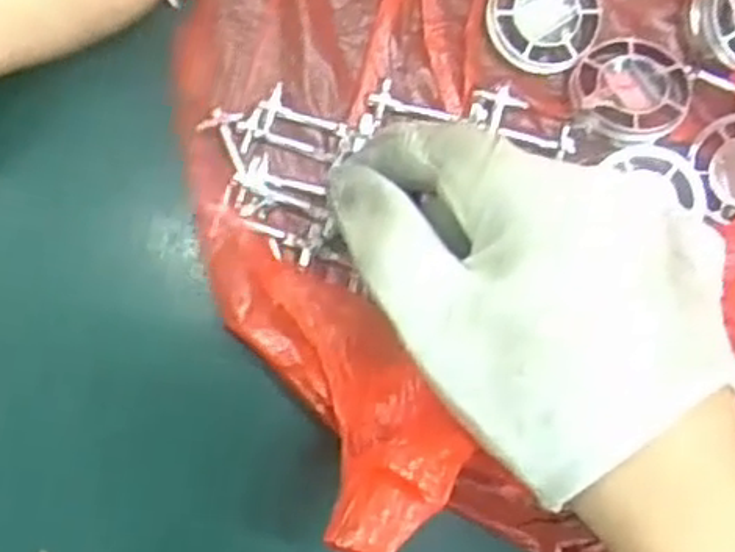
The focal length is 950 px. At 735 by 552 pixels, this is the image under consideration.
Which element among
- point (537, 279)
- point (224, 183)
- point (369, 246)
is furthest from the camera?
point (224, 183)

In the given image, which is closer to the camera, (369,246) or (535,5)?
(369,246)

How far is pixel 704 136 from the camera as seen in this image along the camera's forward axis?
0.34m

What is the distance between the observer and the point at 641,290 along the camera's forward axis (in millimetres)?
264

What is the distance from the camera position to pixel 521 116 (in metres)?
0.34

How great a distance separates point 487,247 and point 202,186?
9.6cm

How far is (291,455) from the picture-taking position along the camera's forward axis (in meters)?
0.33

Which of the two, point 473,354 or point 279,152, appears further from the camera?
point 279,152

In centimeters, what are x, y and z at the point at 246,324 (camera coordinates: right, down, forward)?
(-3.9, 1.5, 30.2)

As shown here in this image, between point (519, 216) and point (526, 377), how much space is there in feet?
0.14

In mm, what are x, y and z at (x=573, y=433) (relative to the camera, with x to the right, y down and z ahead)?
(53, 41, 256)

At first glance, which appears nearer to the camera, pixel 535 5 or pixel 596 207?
pixel 596 207

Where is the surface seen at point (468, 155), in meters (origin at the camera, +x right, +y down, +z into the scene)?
(0.028, -0.034, 0.276)

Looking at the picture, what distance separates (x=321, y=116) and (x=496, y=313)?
0.11 meters

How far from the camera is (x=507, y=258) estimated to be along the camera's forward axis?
26.1 cm

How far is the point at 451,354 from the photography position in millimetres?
268

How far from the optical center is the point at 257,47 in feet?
1.09

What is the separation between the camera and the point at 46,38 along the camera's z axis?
0.947 ft

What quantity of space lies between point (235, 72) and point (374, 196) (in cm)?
8.0

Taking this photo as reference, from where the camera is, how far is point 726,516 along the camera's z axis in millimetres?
269

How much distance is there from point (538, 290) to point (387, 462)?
0.226 ft

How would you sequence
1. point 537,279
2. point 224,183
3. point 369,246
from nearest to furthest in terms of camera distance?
point 537,279
point 369,246
point 224,183

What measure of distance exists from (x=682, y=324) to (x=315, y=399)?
0.370ft
